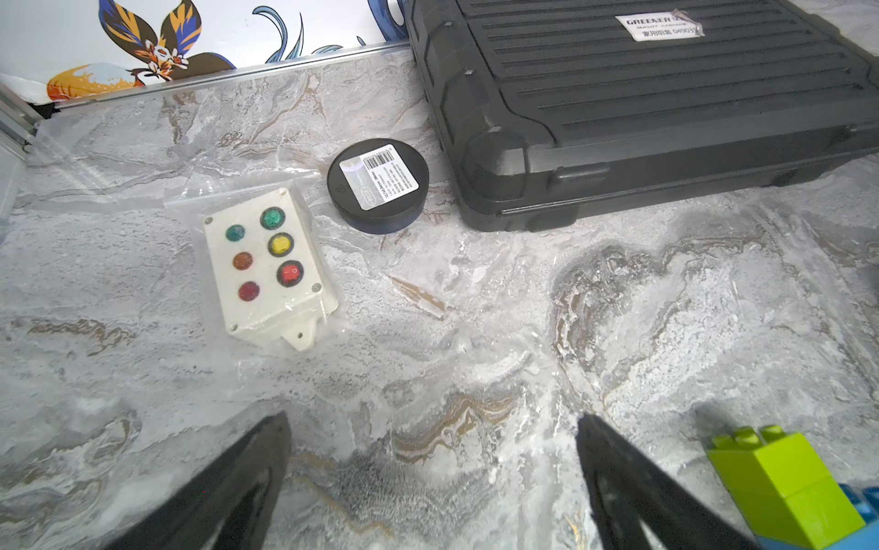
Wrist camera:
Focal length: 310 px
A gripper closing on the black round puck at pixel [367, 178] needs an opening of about 7.9 centimetres.
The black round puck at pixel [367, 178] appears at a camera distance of 25.0 centimetres.
